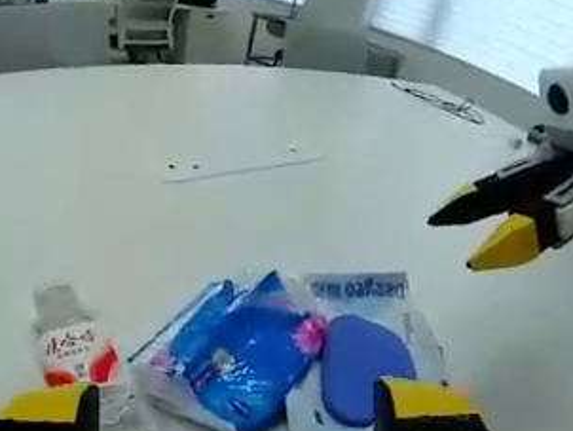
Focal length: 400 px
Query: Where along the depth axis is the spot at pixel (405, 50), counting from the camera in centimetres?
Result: approximately 262.5 centimetres
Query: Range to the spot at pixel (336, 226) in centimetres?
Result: approximately 49.4 centimetres
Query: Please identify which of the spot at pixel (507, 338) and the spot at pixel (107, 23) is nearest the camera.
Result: the spot at pixel (507, 338)
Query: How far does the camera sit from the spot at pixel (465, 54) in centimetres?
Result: approximately 233.1 centimetres
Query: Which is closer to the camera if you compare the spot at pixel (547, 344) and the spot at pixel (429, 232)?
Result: the spot at pixel (547, 344)
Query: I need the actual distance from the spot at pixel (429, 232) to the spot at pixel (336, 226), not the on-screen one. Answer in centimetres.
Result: approximately 15.2 centimetres
